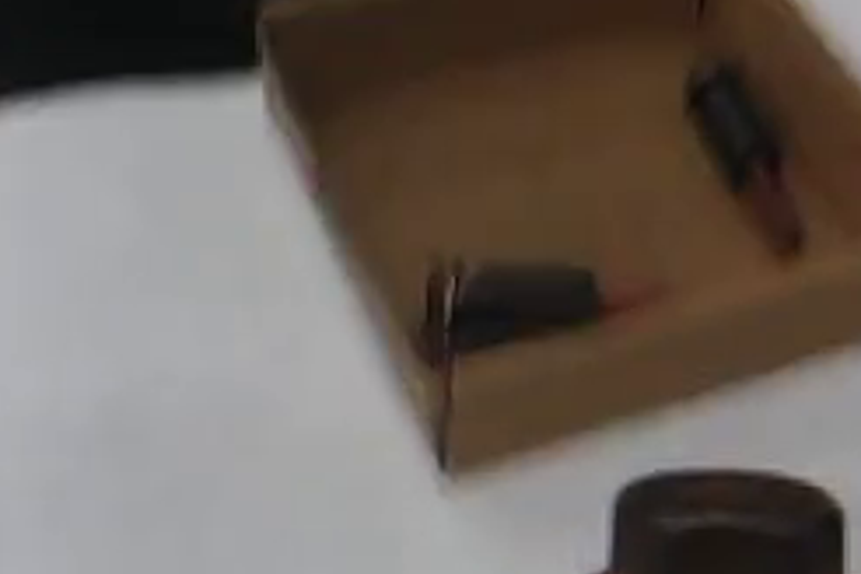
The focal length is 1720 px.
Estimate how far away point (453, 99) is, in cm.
55.3
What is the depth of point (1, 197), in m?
0.498
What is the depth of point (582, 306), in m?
0.476
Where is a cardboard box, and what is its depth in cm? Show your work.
Pixel: (477, 99)
Edge pixels: (345, 237), (848, 73)
Span in pixels = sqrt((848 - 345)^2 + (237 - 73)^2) = 529 px
Real span: about 15.9 cm
Depth = focal length * real span / span in pixels = 1720 * 15.9 / 529 = 51.7 cm
